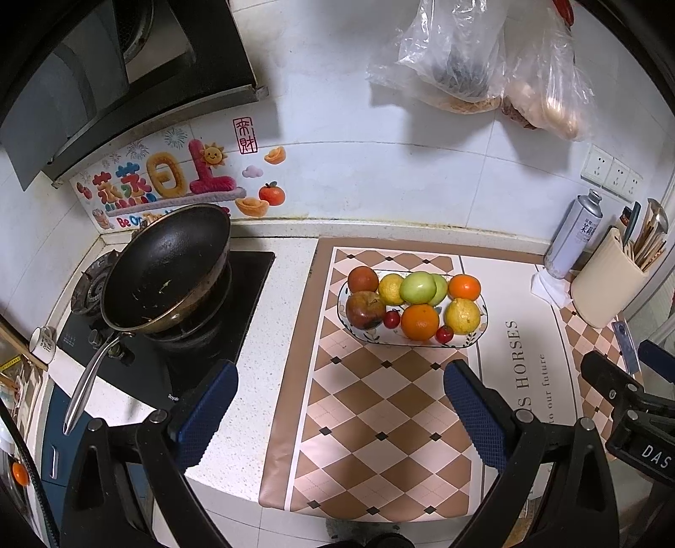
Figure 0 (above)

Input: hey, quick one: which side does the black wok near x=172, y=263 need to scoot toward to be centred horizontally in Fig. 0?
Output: Right.
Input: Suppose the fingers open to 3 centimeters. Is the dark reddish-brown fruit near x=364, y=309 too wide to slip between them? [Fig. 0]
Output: Yes.
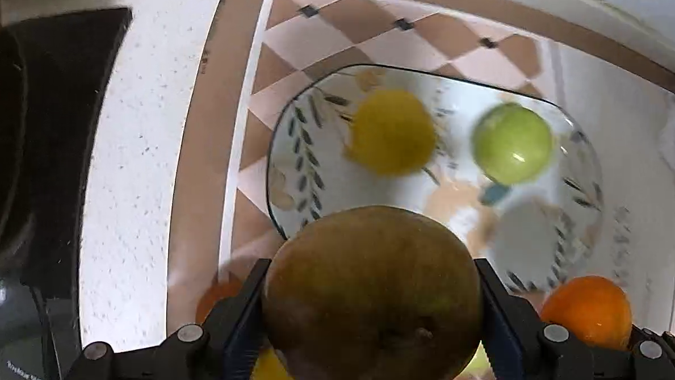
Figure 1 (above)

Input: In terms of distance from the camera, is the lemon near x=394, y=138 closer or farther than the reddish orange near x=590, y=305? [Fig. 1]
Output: Farther.
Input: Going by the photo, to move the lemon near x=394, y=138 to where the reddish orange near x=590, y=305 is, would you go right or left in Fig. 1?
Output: Right.
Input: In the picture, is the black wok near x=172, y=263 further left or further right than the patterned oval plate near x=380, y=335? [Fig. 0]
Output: Left.
